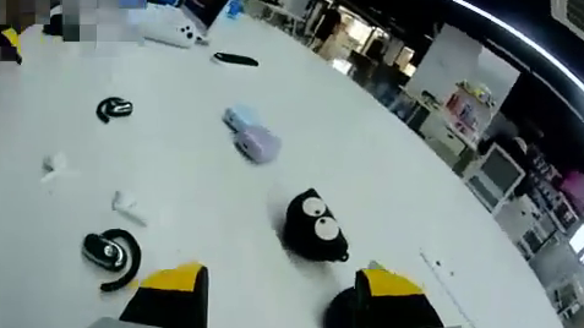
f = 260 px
Input: Distance of the lilac case at (255,141) from the lens (metres)?
Output: 0.298
Input: Jaw opening for the lilac case at (255,141) (metres)?
Output: 0.050
